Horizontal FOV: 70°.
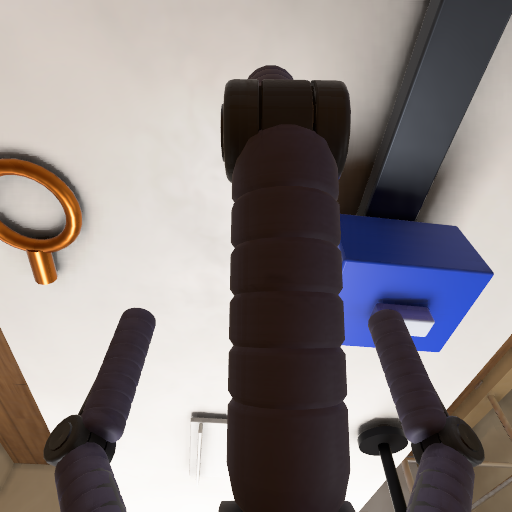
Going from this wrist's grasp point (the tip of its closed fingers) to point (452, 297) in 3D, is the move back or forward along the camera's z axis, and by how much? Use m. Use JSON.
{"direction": "forward", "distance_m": 0.104}

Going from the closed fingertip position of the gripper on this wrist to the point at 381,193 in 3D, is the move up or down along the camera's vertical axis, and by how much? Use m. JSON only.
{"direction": "up", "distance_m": 0.046}

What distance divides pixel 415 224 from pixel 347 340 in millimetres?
96

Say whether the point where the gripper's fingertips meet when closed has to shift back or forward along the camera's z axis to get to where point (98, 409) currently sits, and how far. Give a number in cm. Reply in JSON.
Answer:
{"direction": "back", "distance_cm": 2.1}

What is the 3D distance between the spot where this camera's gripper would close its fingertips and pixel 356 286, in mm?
116

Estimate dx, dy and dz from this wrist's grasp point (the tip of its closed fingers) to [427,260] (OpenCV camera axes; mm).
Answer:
(103, 0, 94)

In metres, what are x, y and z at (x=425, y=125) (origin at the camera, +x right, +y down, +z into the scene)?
(0.105, -0.081, 0.226)

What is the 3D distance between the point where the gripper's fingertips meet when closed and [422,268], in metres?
0.132

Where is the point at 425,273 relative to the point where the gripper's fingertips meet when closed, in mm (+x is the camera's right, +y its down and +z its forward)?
(101, 8, 91)

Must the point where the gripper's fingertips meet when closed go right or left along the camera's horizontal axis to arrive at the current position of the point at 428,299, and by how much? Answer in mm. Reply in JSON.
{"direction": "right", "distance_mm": 109}

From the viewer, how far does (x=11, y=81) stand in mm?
233

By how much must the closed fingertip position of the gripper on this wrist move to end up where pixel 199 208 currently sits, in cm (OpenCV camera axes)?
(-4.8, -4.1, 16.1)

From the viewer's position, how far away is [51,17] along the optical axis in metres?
0.211

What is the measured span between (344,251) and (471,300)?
3.69 inches

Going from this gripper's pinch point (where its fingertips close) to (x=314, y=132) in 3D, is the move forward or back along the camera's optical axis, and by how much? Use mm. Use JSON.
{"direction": "back", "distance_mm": 86}

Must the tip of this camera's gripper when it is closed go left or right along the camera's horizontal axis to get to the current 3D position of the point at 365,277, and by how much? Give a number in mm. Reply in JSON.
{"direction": "right", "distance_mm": 65}

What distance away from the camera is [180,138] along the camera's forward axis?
25.6cm

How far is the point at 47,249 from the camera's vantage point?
29.8 cm

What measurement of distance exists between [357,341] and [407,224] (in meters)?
0.091

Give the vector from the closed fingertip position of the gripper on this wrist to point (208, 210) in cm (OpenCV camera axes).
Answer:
(-4.1, -3.9, 16.2)
